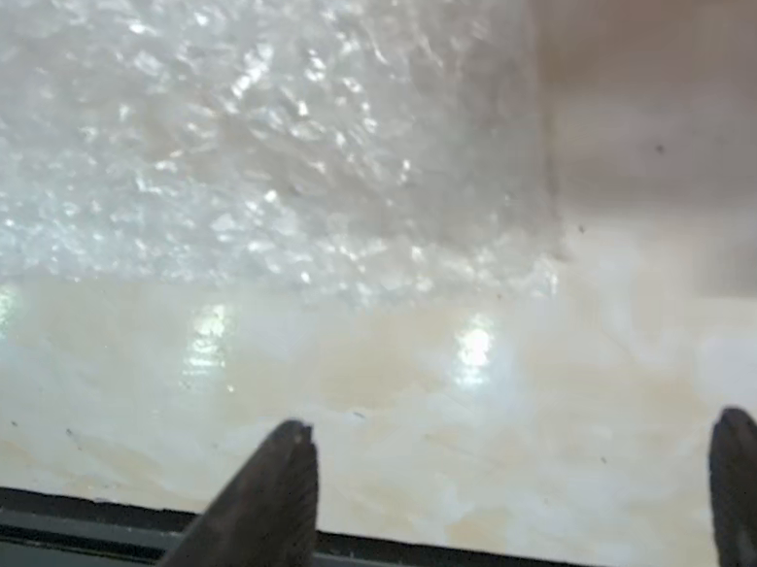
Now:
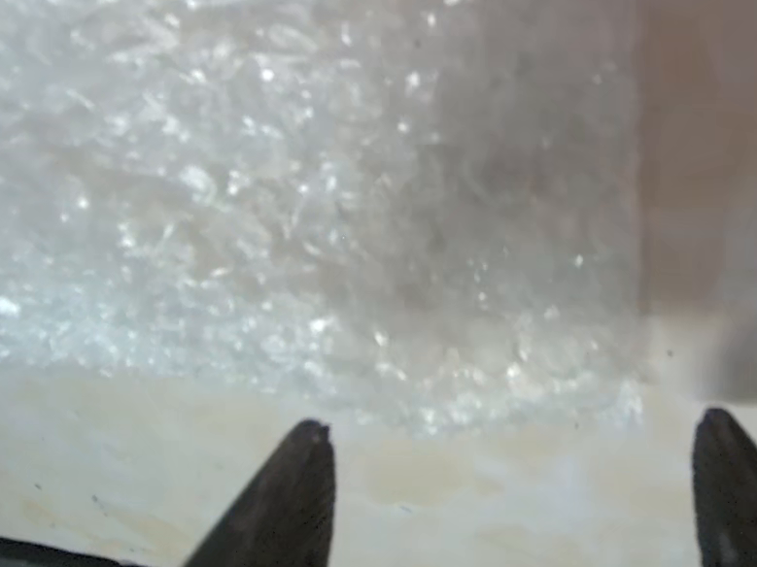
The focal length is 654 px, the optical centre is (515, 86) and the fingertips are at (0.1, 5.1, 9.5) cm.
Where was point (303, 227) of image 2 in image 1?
[247, 110]
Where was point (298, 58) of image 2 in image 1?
out of view
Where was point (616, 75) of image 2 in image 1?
out of view
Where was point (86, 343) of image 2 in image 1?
[56, 248]
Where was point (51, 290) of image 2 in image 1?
[22, 193]
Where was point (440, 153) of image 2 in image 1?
[363, 33]
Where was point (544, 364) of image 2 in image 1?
[468, 238]
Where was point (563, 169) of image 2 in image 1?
[470, 45]
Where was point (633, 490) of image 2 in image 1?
[561, 371]
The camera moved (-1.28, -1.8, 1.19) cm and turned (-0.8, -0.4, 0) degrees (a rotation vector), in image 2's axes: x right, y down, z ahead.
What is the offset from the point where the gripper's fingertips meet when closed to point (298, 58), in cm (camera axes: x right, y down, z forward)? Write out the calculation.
Same point in image 1: out of view, so can't triangulate
Depth ≈ 8.9 cm
Right of the camera = (x - centre x) · depth / focal length = (298 - 515) · 8.9 / 654 = -3.0 cm
Down from the camera = (y - centre y) · depth / focal length = (58 - 86) · 8.9 / 654 = -0.4 cm
Offset = (right, down, depth) - fingertips = (-3.0, -0.4, 8.9) - (0.1, 5.1, 9.5) = (-3.1, -5.5, -0.6) cm
Between the fingers? no
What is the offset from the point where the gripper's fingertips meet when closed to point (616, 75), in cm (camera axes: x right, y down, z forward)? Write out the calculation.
Same point in image 1: out of view, so can't triangulate
Depth ≈ 8.2 cm
Right of the camera = (x - centre x) · depth / focal length = (616 - 515) · 8.2 / 654 = 1.3 cm
Down from the camera = (y - centre y) · depth / focal length = (75 - 86) · 8.2 / 654 = -0.1 cm
Offset = (right, down, depth) - fingertips = (1.3, -0.1, 8.2) - (0.1, 5.1, 9.5) = (1.2, -5.2, -1.3) cm
Between the fingers? no
